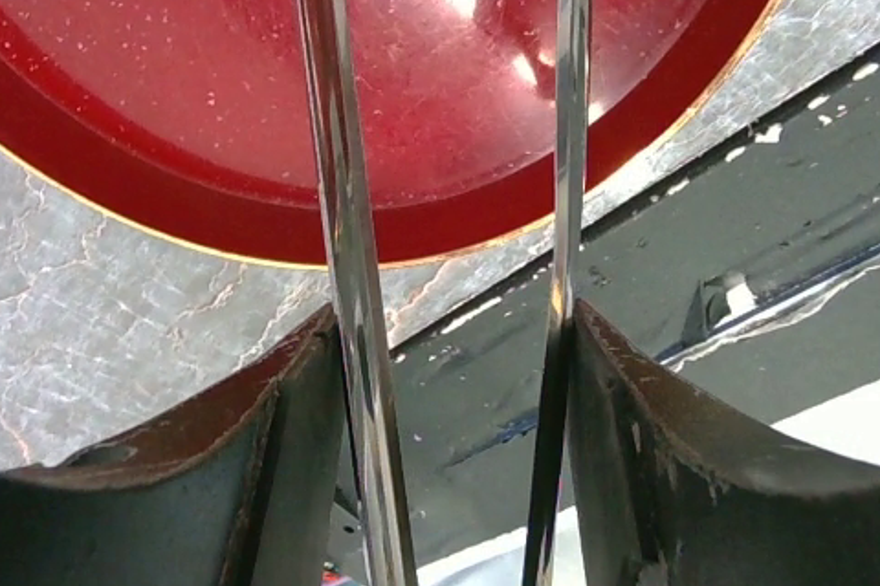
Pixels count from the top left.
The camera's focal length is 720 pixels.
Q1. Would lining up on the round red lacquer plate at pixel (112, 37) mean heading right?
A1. No

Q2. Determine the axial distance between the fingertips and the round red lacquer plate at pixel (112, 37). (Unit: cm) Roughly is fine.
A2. 12 cm

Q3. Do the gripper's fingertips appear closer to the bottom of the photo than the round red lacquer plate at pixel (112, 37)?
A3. Yes

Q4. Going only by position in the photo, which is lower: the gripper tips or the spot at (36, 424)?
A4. The spot at (36, 424)

